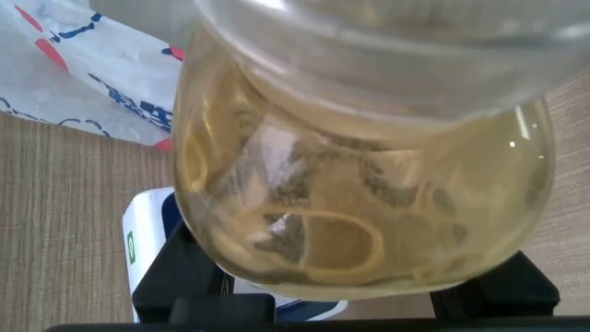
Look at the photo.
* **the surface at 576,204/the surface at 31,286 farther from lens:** the surface at 576,204
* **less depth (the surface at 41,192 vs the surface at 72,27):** the surface at 72,27
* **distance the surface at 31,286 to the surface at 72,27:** 13.6 centimetres
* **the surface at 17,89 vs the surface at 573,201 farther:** the surface at 573,201
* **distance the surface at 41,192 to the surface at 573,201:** 41.4 centimetres
